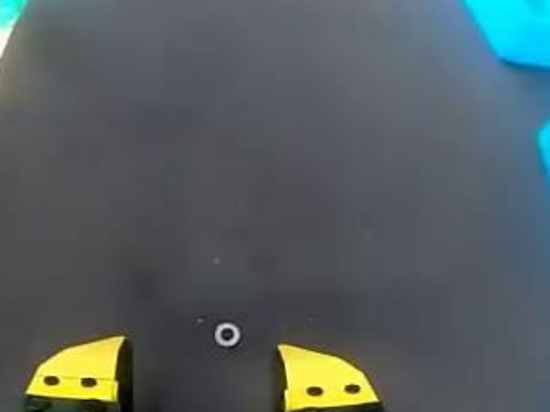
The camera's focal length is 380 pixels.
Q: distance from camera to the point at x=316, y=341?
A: 0.155 m
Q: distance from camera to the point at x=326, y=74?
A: 0.204 m
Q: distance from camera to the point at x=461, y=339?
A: 0.166 m
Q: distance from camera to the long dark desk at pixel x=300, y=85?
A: 0.198 m
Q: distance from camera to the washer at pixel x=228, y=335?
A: 0.149 m
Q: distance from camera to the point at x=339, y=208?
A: 0.177 m
